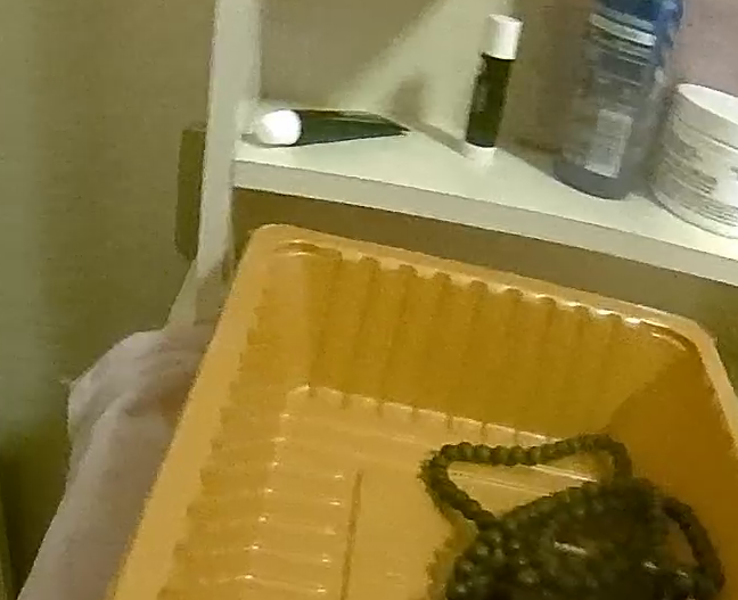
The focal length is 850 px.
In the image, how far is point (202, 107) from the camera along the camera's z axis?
1.468 ft

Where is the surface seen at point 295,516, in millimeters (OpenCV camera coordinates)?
(-27, 82, 313)

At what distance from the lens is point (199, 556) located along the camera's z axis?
233mm

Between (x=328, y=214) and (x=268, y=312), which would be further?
(x=328, y=214)

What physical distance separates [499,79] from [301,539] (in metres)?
0.229

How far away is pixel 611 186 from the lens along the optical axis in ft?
1.291

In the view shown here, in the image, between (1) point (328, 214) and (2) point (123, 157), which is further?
(2) point (123, 157)

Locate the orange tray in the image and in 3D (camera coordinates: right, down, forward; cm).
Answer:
(197,493), at (-4.8, 5.5, 23.1)

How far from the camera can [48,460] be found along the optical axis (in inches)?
23.37

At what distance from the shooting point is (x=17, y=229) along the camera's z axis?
50.1 cm

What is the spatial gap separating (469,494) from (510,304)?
84 mm

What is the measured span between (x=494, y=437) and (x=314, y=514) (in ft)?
0.343

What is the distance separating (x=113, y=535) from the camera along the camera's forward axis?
0.289 meters

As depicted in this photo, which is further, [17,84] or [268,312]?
[17,84]

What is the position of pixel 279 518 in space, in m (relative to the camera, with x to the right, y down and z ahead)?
(-0.033, 0.082, 0.310)

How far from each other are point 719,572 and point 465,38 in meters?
0.282

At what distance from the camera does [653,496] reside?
0.325 meters

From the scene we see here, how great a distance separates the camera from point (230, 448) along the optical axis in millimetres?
268
